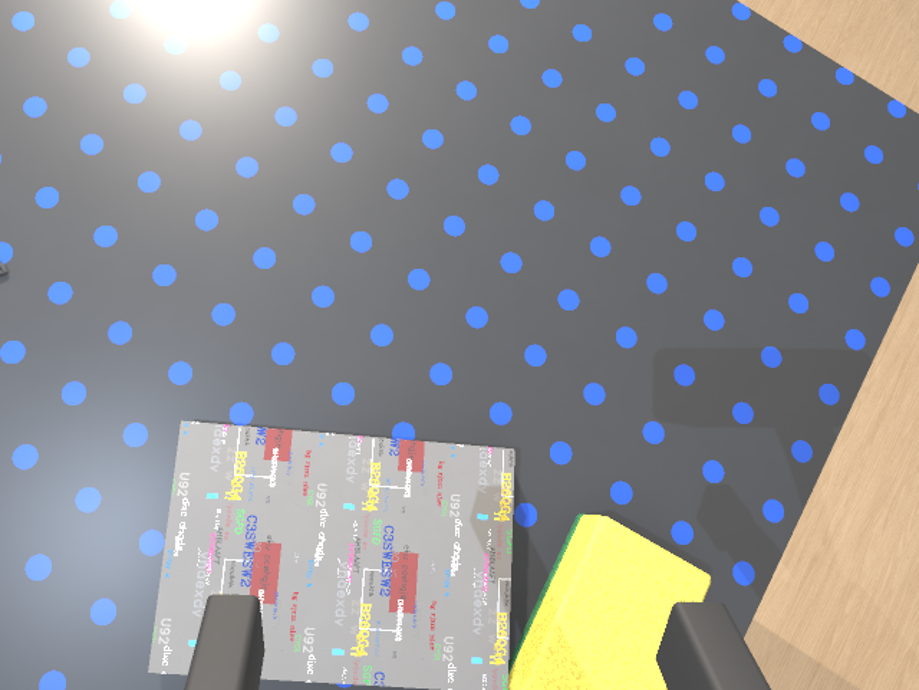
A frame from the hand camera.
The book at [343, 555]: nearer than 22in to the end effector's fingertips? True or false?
true

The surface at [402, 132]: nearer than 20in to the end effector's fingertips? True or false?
true

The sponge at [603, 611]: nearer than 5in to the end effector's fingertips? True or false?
false

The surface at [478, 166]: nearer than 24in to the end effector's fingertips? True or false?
true

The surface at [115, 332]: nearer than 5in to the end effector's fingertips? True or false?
false

